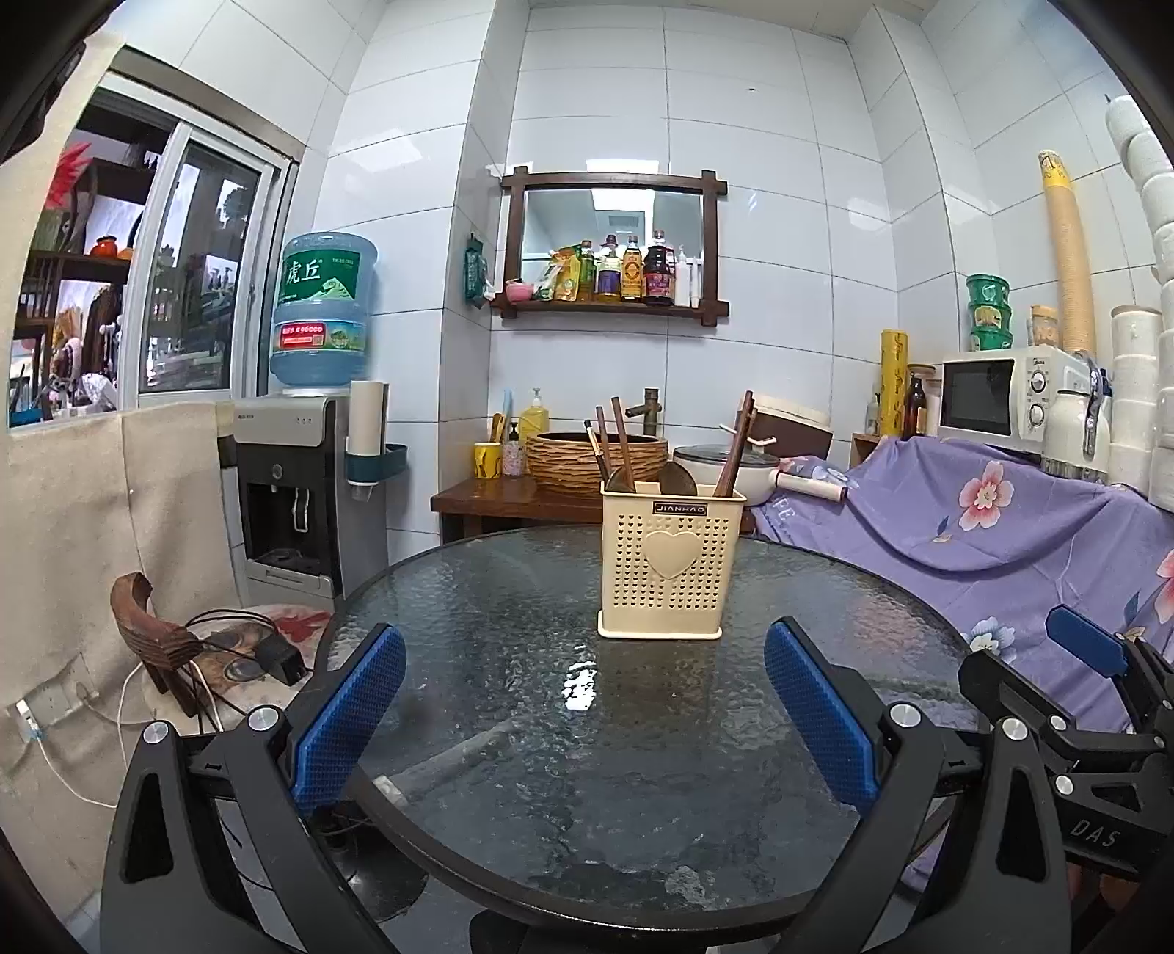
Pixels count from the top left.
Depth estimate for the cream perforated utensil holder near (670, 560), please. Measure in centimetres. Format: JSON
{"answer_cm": 43.4}
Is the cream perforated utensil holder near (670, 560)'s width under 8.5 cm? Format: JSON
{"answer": false}
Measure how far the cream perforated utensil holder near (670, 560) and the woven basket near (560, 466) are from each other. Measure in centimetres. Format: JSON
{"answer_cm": 68.4}
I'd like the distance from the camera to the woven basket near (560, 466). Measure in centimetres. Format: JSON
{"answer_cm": 108.9}
